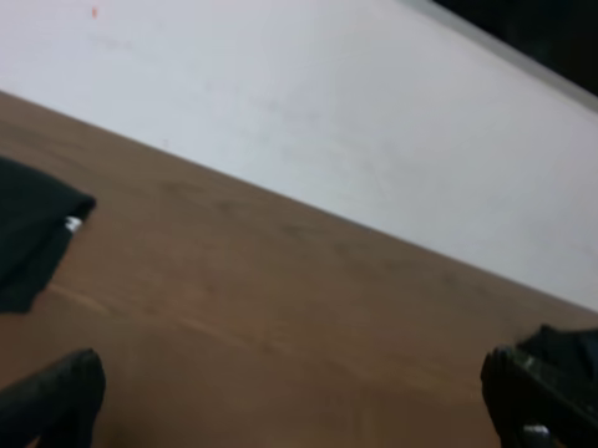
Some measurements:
- Say the depth of the surface at (x=273, y=218). Use centimetres. Roughly is fine.
= 66
- Say the depth of the surface at (x=472, y=93). Use centimetres. Roughly is fine.
= 65
- Say the depth of the surface at (x=15, y=395). Use centimetres. Roughly is fine.
= 7
- Say the depth of the surface at (x=300, y=293). Use centimetres. Roughly is fine.
= 54
- Say the depth of the surface at (x=437, y=223). Use centimetres. Roughly is fine.
= 80
- Say the depth of the surface at (x=523, y=52). Use centimetres. Roughly is fine.
= 63
- Please report the distance between the lens and the surface at (x=293, y=406). Use centimetres. Roughly is fine.
= 40
